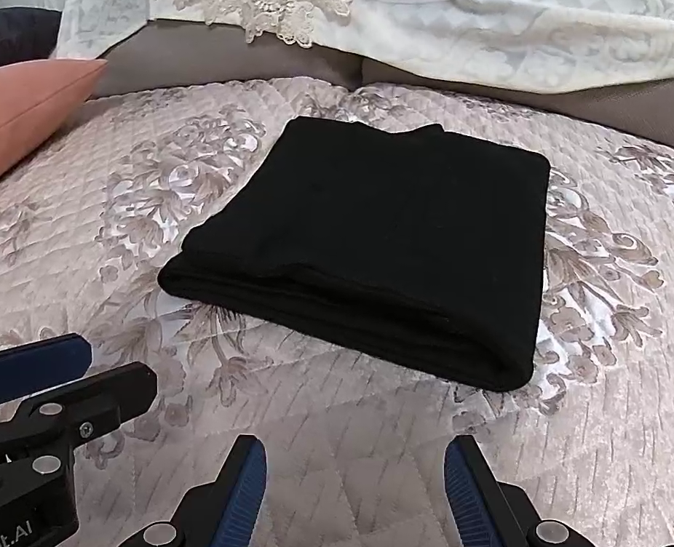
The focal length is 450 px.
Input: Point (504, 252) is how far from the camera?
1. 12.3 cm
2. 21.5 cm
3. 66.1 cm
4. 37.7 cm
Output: 2
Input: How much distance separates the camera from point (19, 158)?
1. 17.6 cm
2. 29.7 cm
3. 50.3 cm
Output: 3
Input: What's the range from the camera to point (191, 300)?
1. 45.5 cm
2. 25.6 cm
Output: 2
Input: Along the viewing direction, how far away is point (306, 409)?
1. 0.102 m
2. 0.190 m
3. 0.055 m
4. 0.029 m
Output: 2
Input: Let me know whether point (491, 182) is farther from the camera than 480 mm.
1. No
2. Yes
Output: 1
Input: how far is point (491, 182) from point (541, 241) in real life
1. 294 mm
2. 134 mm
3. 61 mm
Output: 3
